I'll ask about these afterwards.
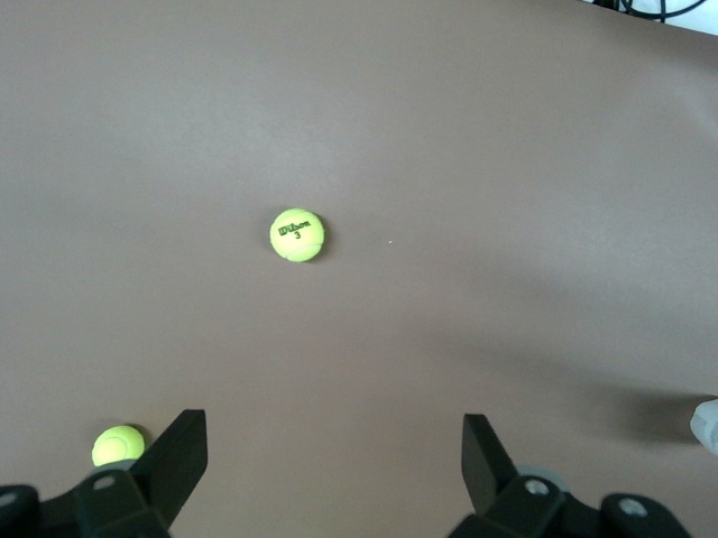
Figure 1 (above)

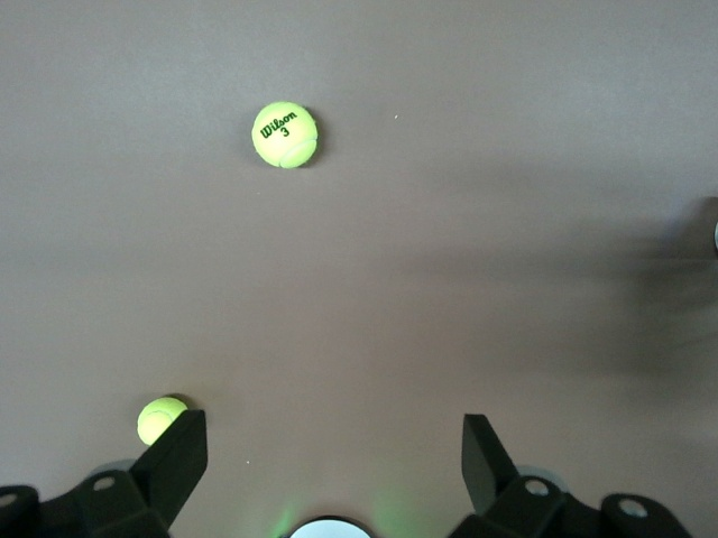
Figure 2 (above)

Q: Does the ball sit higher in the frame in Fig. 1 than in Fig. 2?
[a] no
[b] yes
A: [a] no
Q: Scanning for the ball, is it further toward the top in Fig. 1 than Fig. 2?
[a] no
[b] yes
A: [a] no
